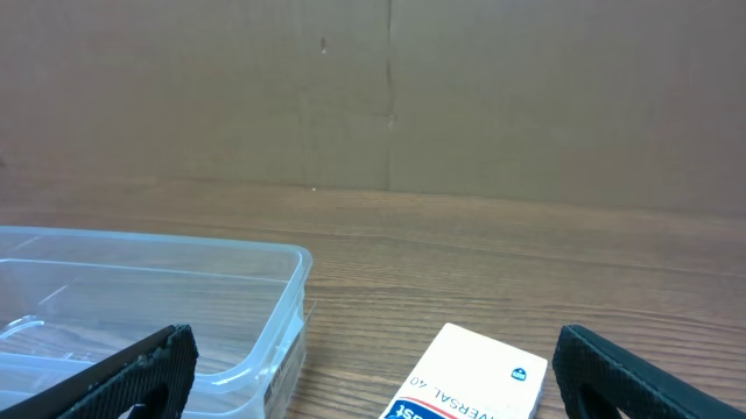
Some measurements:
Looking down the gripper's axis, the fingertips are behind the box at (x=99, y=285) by 8.4 inches.
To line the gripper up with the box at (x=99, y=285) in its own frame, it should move 10.0 inches to the left and 5.5 inches down.
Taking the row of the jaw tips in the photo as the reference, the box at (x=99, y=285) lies above it.
